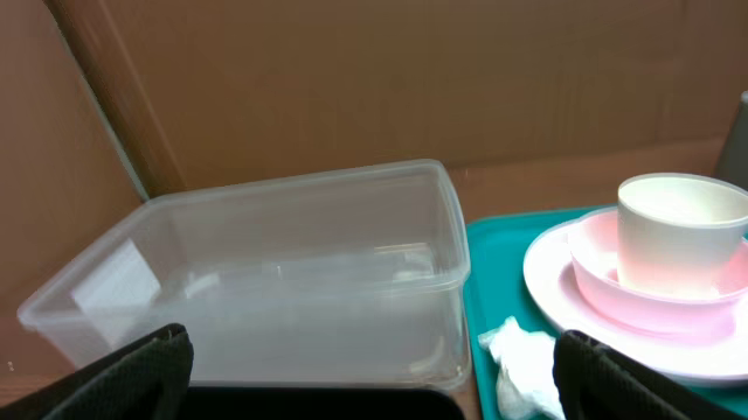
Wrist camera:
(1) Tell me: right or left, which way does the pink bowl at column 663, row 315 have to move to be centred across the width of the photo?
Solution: Left.
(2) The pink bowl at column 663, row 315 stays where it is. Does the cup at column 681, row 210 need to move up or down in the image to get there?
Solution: Down.
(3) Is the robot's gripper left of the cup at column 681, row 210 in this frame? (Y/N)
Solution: Y.
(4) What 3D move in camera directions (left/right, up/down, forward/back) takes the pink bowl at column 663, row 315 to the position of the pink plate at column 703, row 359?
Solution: Right by 1.4 cm, down by 2.4 cm, back by 1.5 cm.
